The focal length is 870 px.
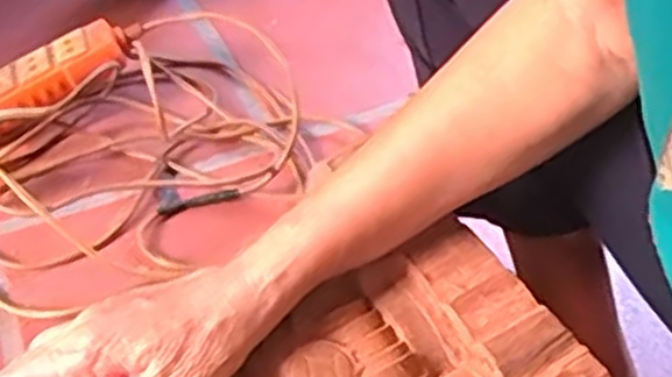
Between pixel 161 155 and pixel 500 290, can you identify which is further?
pixel 161 155

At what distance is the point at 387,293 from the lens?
45.7cm

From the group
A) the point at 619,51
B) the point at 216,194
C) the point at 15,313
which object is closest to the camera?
the point at 619,51

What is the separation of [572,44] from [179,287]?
219mm

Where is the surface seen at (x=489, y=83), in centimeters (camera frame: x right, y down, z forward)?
(7.3, -5.0, 41.0)

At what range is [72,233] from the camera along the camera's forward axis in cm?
76.5

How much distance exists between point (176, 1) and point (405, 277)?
0.694 metres

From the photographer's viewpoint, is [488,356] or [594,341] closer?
[488,356]

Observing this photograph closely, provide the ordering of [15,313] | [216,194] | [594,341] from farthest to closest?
[216,194], [15,313], [594,341]

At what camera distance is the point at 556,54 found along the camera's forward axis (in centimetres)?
40.7

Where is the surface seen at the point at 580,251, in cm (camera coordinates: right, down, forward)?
(16.5, 4.3, 58.3)

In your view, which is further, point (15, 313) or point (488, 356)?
point (15, 313)

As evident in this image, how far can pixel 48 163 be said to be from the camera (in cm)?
83.0

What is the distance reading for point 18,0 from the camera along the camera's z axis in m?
1.042

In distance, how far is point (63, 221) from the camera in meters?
0.766

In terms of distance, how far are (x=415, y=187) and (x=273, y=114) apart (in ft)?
1.656

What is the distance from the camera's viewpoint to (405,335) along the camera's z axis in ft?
1.439

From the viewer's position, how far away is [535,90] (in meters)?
0.409

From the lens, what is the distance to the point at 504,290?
0.440 meters

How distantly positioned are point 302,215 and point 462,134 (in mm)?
86

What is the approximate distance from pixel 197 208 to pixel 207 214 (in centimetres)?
1.2

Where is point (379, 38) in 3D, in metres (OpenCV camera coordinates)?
(0.049, -0.169, 0.981)

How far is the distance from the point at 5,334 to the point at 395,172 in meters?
0.424
